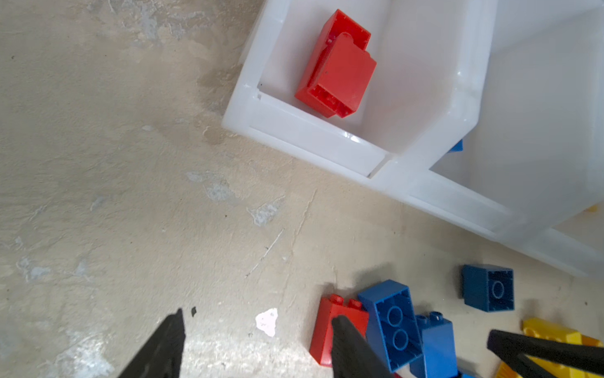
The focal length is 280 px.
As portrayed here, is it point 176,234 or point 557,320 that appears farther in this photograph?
point 557,320

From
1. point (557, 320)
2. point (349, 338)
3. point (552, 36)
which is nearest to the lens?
point (349, 338)

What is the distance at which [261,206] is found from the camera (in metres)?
0.199

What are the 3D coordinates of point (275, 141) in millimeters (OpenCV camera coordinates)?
(-18, -28, 170)

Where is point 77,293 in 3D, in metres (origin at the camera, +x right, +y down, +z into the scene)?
(-0.133, 0.058, 0.148)

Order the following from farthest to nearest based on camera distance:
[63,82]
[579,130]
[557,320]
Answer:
[557,320]
[579,130]
[63,82]

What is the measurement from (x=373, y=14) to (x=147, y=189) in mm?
227

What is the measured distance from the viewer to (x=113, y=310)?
0.511 ft

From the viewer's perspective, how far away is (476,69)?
176 millimetres

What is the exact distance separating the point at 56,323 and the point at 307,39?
245 millimetres

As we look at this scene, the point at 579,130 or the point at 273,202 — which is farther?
the point at 579,130

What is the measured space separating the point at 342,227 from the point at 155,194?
0.465 ft

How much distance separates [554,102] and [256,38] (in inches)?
9.48

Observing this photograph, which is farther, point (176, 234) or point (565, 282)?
point (565, 282)

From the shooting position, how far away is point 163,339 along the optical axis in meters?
0.076

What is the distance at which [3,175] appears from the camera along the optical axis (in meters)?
0.132

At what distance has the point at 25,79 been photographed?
13.7 cm

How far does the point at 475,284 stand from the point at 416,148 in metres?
0.149

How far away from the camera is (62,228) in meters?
0.145

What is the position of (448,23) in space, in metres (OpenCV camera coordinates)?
(0.089, -0.097, 0.185)

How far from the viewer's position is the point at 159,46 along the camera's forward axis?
17.1 cm

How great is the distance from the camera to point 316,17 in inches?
8.69

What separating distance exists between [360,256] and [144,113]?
189 millimetres
